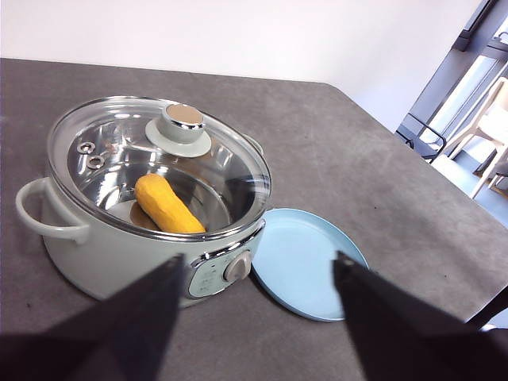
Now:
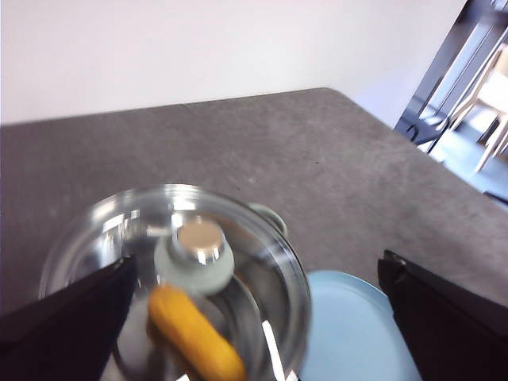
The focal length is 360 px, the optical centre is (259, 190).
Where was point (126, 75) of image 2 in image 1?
[142, 34]
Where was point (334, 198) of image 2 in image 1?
[316, 165]
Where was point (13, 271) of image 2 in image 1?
[22, 163]
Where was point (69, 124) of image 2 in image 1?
[86, 69]
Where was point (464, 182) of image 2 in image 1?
[442, 176]
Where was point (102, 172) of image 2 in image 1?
hidden
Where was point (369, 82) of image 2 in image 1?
[368, 88]
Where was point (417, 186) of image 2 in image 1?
[396, 170]
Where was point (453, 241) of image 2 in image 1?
[421, 216]
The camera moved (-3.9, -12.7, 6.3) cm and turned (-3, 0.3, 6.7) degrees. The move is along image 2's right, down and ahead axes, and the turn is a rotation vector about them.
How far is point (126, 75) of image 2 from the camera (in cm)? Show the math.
Same point in image 1: (142, 34)
Lens distortion: small
Without the rotation = (142, 34) rotated by (3, -0.3, -6.7) degrees = (118, 26)
Disparity in y = 26 - 75 = -49 px
Pixels from centre = 26 - 190 = -164 px
Depth = (focal length × move down - pixels from centre × move ahead) / disparity = (360 × (-12.7) - (-164) × 6.3) / (-49) = (-4572 - (-1033.2)) / (-49) = -3538.8 / (-49) = 72.2 cm
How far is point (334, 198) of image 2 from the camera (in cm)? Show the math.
Same point in image 1: (316, 165)
Lens distortion: small
Without the rotation = (316, 165) rotated by (3, -0.3, -6.7) degrees = (310, 140)
Disparity in y = 140 - 198 = -58 px
Pixels from centre = 140 - 190 = -50 px
Depth = (focal length × move down - pixels from centre × move ahead) / disparity = (360 × (-12.7) - (-50) × 6.3) / (-58) = (-4572 - (-315)) / (-58) = -4257 / (-58) = 73.4 cm
